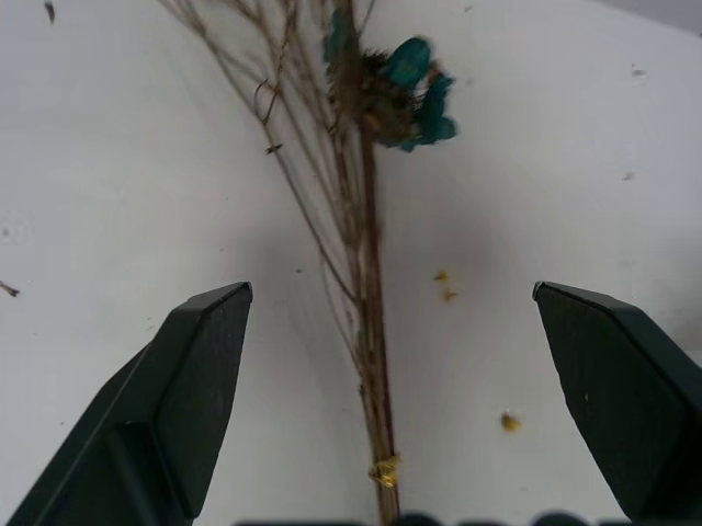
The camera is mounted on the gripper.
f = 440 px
Next, the distance between the spot at pixel <407, 386> and the spot at pixel <227, 66>. [centimeters] -> 13.2 centimeters
camera-to-spot at pixel <407, 386> minus camera-to-spot at pixel <191, 354> in centimeters? -> 8.3 centimeters
How far is the spot at pixel <321, 435> from me, looking through this camera in centimeters? -> 14.4 centimeters
Give an estimate of the distance between the spot at pixel <464, 242> and the spot at pixel <233, 287>. [centimeters] -> 10.0 centimeters
Which has more distance from the camera: the spot at pixel <614, 299> or the spot at pixel <464, 242>? -> The spot at pixel <464, 242>
